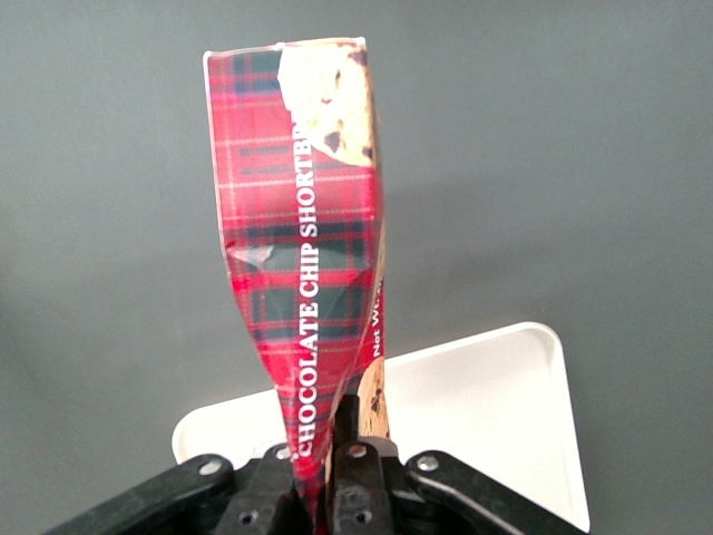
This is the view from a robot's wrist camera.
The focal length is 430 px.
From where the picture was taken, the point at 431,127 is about 37 centimeters away.
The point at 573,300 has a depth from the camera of 41 centimeters.
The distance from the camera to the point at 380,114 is 37 centimeters.
